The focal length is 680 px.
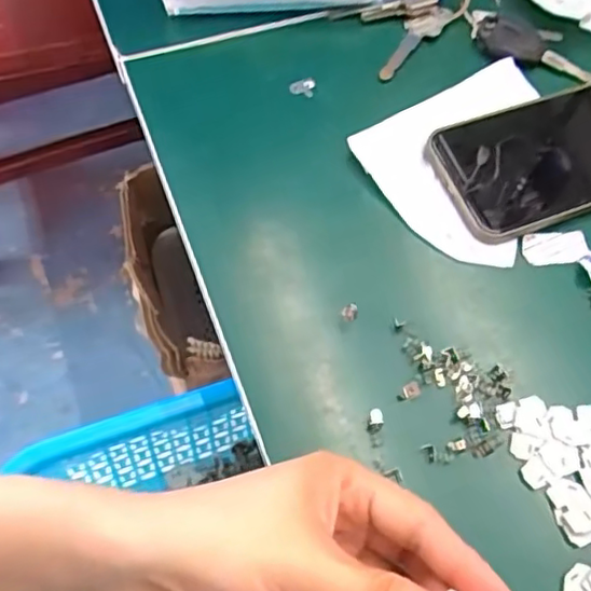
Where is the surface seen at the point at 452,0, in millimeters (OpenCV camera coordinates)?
(106, -199, 464)

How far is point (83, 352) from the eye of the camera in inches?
44.53

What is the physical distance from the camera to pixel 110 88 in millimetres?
1206

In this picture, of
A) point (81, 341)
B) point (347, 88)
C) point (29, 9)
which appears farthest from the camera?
point (81, 341)

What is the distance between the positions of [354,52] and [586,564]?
0.329 metres

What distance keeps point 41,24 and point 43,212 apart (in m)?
0.417

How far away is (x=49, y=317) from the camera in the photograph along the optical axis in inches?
44.62

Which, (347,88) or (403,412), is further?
(347,88)

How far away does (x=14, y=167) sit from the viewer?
98.7cm

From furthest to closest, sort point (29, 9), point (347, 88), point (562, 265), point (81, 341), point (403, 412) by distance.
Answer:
point (81, 341) → point (29, 9) → point (347, 88) → point (562, 265) → point (403, 412)

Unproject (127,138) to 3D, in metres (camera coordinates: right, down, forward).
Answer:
(-0.251, -0.235, 1.041)

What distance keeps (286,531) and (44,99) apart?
3.760 feet

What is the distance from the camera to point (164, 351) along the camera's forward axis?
71.9cm

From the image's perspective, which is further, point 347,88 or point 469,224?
point 347,88

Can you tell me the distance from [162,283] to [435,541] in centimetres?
74.0

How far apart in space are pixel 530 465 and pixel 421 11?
0.299 meters

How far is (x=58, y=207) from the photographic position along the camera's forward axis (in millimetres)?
1181

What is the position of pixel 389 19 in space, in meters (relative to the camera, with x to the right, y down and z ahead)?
(0.062, -0.180, 0.451)

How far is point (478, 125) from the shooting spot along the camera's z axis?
0.409m

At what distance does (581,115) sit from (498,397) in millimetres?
191

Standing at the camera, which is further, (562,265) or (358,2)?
(358,2)

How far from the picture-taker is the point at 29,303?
3.747 feet

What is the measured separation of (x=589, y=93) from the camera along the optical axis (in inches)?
16.41
